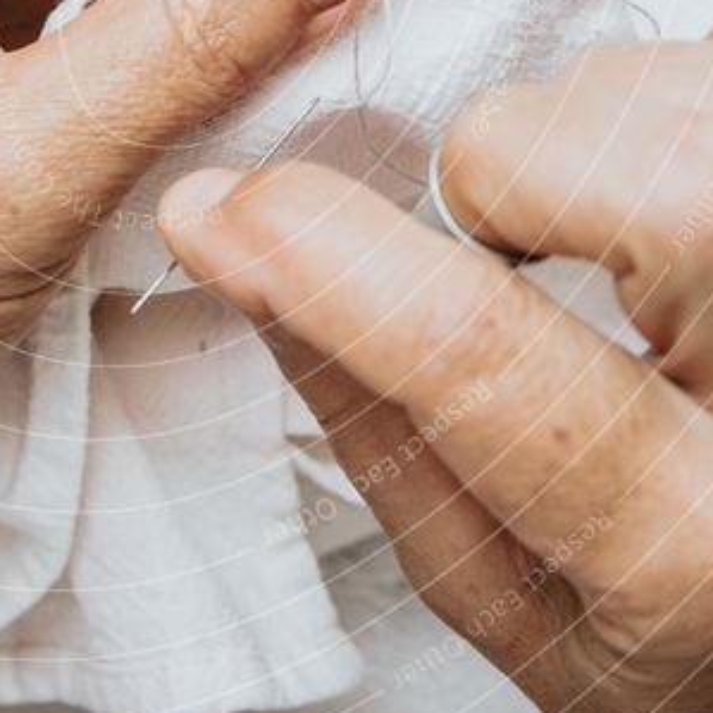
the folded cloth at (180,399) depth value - 46.2 centimeters
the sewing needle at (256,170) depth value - 40.5 centimeters
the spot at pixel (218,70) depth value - 40.2 centimeters
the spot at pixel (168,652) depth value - 46.7 centimeters
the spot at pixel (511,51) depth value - 42.7 centimeters
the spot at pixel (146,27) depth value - 40.1 centimeters
